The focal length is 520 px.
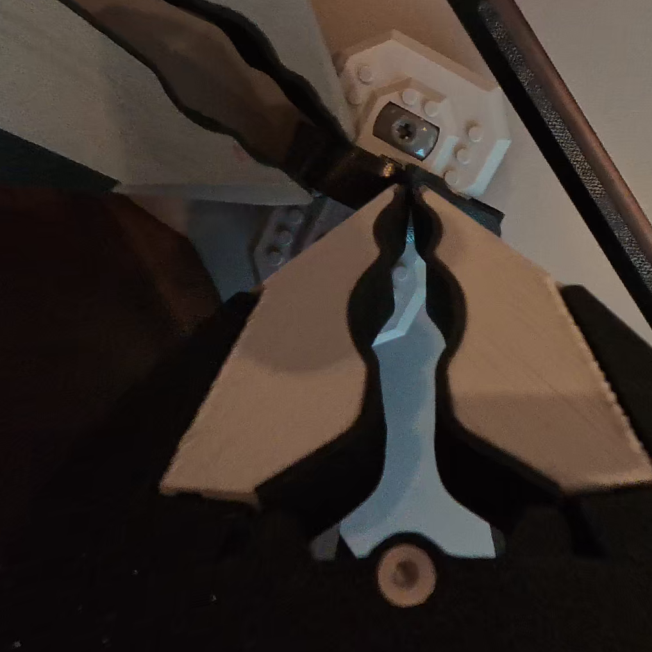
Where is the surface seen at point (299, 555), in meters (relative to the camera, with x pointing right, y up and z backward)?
(-0.002, -0.024, -0.062)

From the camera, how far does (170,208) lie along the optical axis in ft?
0.717

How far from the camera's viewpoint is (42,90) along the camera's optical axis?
9.7 cm

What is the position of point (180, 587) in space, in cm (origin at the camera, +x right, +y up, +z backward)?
(-1.3, -2.5, -5.9)

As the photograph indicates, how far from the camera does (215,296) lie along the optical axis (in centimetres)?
22.3

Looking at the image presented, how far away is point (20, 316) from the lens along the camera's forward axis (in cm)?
16.4

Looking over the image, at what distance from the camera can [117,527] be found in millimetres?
69

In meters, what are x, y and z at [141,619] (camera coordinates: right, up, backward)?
(-0.016, -0.026, -0.057)

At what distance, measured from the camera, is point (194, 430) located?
0.254ft

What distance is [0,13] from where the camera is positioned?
87 millimetres

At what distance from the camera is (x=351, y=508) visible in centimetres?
8.0

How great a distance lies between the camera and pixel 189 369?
0.284 feet
